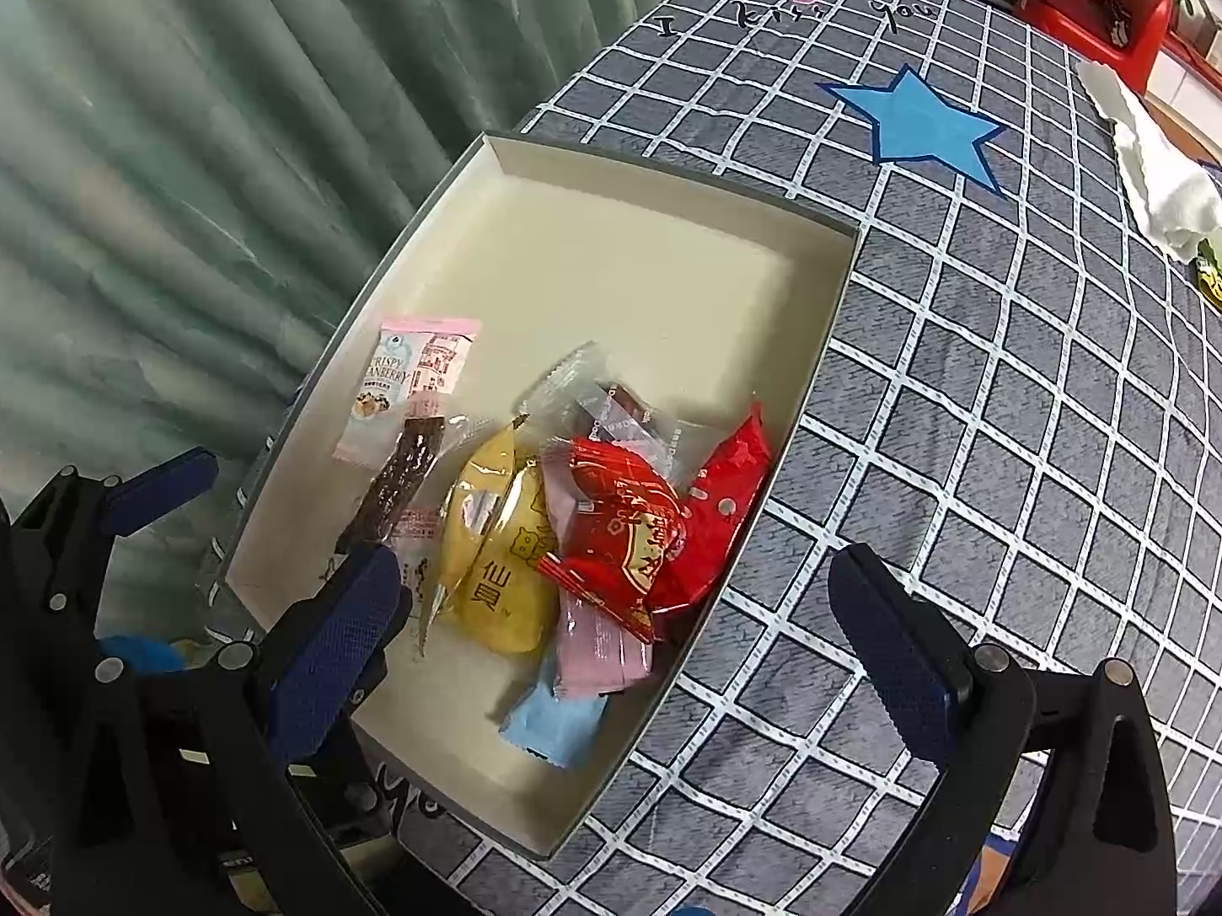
If the wrist camera were aimed at the red snack packet located at x=726, y=488, which way should it pan to aim at the yellow packet located at x=506, y=606, left or right?
Left
Suppose the red snack packet located at x=726, y=488 stays put and the yellow packet located at x=506, y=606 gets nudged away from it. Seen from the camera, does the yellow packet located at x=506, y=606 slide right or left?
Left
